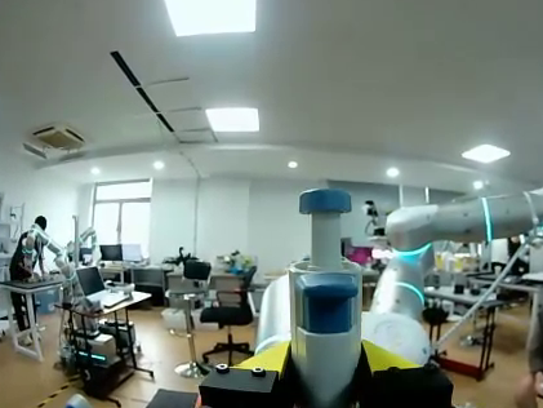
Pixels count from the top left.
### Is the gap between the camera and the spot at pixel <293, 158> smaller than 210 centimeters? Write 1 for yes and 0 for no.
0

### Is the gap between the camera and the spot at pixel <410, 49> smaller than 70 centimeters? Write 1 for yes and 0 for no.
0

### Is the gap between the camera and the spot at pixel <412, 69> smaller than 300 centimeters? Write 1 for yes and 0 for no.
1

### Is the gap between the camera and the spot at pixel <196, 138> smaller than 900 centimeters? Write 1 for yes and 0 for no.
1

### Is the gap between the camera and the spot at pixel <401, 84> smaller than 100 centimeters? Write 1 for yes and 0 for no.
0

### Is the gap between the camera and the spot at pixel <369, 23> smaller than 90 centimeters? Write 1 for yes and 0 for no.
0

